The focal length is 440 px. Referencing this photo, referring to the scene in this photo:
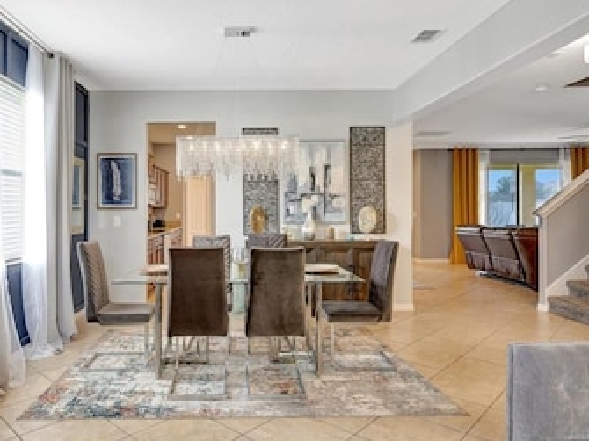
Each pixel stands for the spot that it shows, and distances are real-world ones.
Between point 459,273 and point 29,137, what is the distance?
8.25m

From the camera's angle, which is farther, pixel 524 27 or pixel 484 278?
pixel 484 278

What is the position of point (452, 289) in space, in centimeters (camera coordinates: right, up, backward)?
(248, -109, -754)

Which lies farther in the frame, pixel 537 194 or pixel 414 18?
pixel 537 194

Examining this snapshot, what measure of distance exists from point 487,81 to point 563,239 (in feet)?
9.80

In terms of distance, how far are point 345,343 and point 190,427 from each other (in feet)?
6.88

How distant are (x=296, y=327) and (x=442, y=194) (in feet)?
28.4

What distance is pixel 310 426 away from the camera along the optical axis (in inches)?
107

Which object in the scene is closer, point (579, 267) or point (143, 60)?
point (143, 60)

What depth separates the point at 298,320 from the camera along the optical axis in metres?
3.32

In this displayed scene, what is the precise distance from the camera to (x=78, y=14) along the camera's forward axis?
3.20 metres

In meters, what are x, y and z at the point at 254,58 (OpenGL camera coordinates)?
(-0.43, 1.64, -4.38)

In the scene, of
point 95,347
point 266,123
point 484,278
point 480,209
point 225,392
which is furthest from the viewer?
point 480,209

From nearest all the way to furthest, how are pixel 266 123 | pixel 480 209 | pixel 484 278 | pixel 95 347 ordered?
pixel 95 347 → pixel 266 123 → pixel 484 278 → pixel 480 209

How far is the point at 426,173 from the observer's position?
11.1 meters

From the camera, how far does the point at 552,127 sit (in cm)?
869

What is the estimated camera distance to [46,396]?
289cm

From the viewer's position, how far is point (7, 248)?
3.50m

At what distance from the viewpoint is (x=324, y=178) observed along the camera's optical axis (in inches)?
225

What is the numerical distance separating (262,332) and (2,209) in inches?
92.2

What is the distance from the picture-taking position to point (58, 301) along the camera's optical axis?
409 cm

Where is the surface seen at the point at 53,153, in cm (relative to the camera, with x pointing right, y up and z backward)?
(-236, 65, -401)

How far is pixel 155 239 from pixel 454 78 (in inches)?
182
